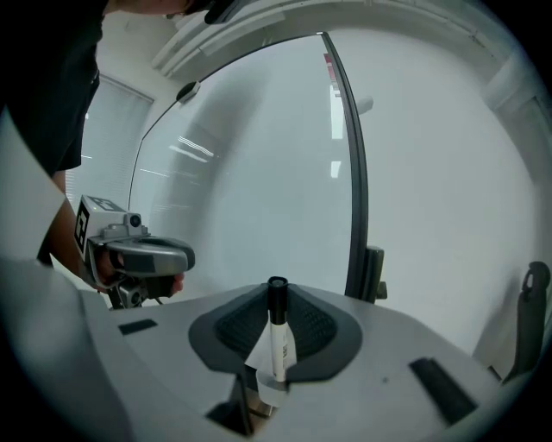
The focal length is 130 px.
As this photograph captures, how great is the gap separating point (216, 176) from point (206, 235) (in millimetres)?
122

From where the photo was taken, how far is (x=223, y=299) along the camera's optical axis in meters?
0.071

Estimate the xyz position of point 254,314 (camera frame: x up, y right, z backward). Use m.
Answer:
(-0.066, -0.016, -0.080)

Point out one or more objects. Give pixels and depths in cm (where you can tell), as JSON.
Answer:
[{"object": "marker", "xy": [279, 341]}, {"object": "plain white wall", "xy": [448, 172]}, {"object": "whiteboard", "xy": [258, 155], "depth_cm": 20.6}]

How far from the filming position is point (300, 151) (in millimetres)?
179

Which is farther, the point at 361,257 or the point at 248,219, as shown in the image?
the point at 248,219

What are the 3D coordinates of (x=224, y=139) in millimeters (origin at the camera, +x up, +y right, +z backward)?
(172, -111, -239)

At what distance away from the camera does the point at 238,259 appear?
218 mm

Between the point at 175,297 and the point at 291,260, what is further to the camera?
the point at 175,297

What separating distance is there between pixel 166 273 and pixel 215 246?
5.45 inches

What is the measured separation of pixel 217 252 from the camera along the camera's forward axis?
23.8 centimetres

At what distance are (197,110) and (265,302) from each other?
515mm

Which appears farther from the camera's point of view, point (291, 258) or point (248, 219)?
point (248, 219)

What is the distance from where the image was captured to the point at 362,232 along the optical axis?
0.144 metres

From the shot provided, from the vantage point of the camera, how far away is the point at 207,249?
9.83 inches

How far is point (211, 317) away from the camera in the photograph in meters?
0.050

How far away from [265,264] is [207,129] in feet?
1.135

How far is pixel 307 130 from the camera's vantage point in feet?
0.572
